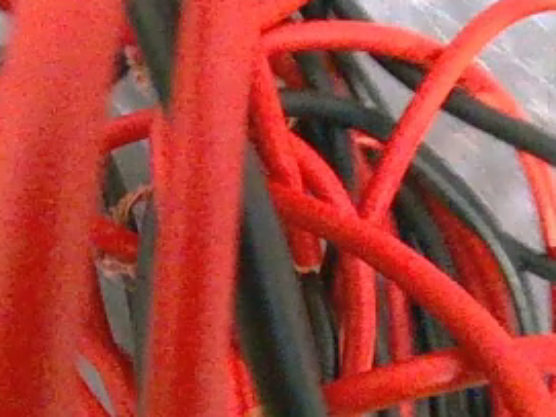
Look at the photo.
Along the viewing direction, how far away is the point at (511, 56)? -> I'd estimate 14.6 centimetres.
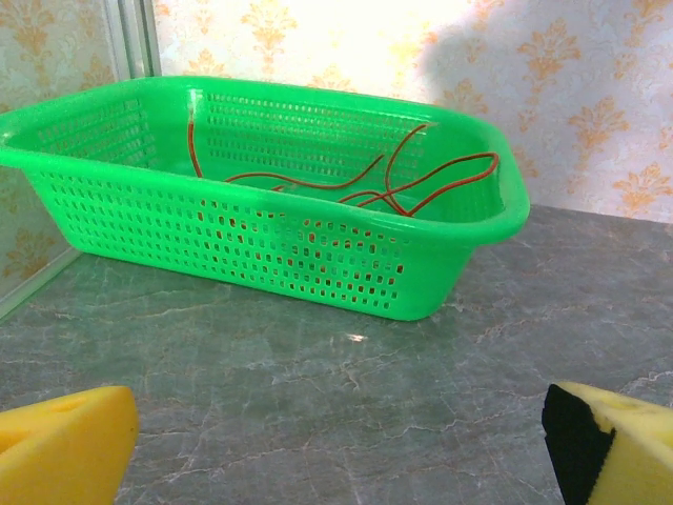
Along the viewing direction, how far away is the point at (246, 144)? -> I'd estimate 47.2 centimetres.
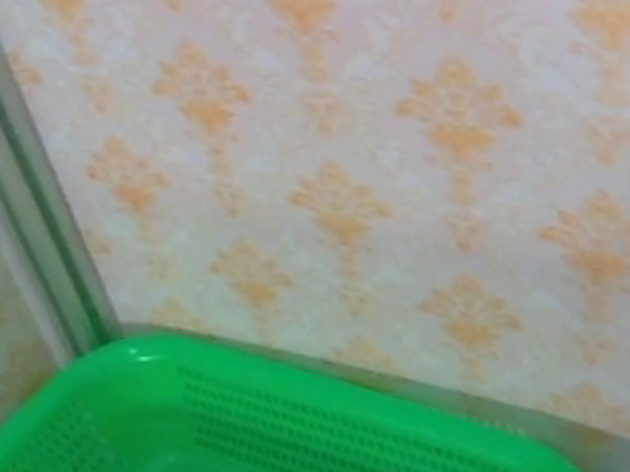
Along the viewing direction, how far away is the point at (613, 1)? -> I'd estimate 34.1 centimetres.
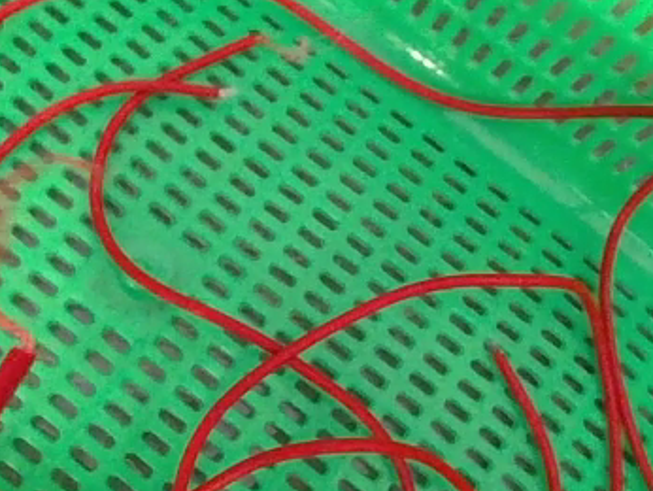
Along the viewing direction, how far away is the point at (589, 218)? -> I'd estimate 21.9 centimetres.
